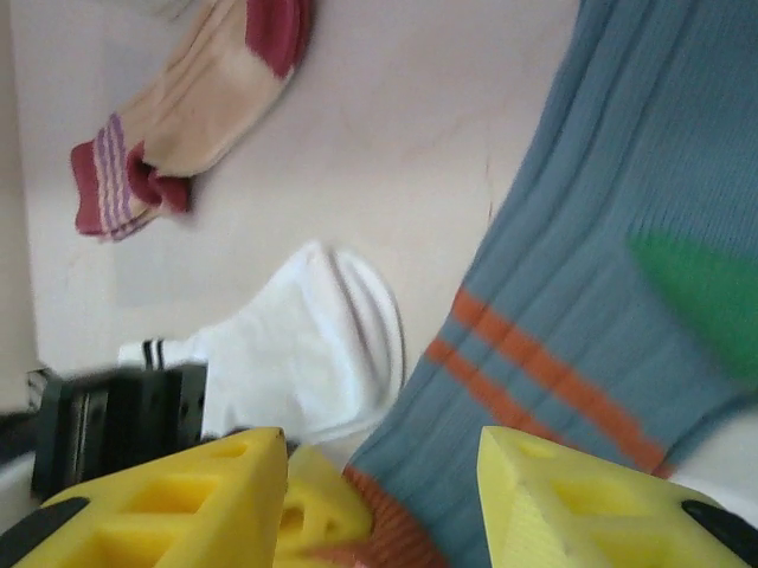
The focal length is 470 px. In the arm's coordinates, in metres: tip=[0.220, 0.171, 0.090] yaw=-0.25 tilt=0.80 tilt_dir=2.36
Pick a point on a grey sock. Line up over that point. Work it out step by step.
Grey sock: at (592, 237)
Where the gripper would land: (535, 373)
Error right in the image: about 0.013 m
Error up in the image: about 0.043 m
Image right, in the arm's axes = (cos(yaw), sin(yaw)) = (cos(-0.25), sin(-0.25)) = (0.969, -0.247)
Image up, in the arm's axes = (-sin(yaw), cos(yaw)) = (0.247, 0.969)
Move = error right * image right + error up * image up = 0.013 * (0.969, -0.247) + 0.043 * (0.247, 0.969) = (0.023, 0.038) m
New position = tip + move = (0.220, 0.171) + (0.023, 0.038) = (0.243, 0.209) m
Length of the move = sqrt(0.023^2 + 0.038^2) = 0.044 m
Lined up before moving (within 0.02 m)? 0.044 >= 0.02, so no
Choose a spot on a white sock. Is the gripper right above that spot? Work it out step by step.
White sock: at (308, 343)
Where the gripper would land: (535, 373)
Error right in the image: about -0.119 m
Error up in the image: about -0.011 m (as if seen from straight overhead; perspective puts the point's pixel above the landing spot)
Image right, in the arm's axes = (cos(yaw), sin(yaw)) = (cos(-0.25), sin(-0.25)) = (0.969, -0.247)
Image up, in the arm's axes = (-sin(yaw), cos(yaw)) = (0.247, 0.969)
Move = error right * image right + error up * image up = -0.119 * (0.969, -0.247) + (-0.011) * (0.247, 0.969) = (-0.118, 0.019) m
New position = tip + move = (0.220, 0.171) + (-0.118, 0.019) = (0.102, 0.190) m
Length of the move = sqrt((-0.118)^2 + 0.019^2) = 0.120 m
Lined up (within 0.02 m)? 0.120 >= 0.02, so no
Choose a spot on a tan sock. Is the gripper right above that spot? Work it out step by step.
Tan sock: at (201, 118)
Where the gripper would land: (535, 373)
Error right in the image: about -0.203 m
Error up in the image: about 0.111 m
Image right, in the arm's axes = (cos(yaw), sin(yaw)) = (cos(-0.25), sin(-0.25)) = (0.969, -0.247)
Image up, in the arm's axes = (-sin(yaw), cos(yaw)) = (0.247, 0.969)
Move = error right * image right + error up * image up = -0.203 * (0.969, -0.247) + 0.111 * (0.247, 0.969) = (-0.169, 0.158) m
New position = tip + move = (0.220, 0.171) + (-0.169, 0.158) = (0.051, 0.329) m
Length of the move = sqrt((-0.169)^2 + 0.158^2) = 0.231 m
Lined up (within 0.02 m)? 0.231 >= 0.02, so no
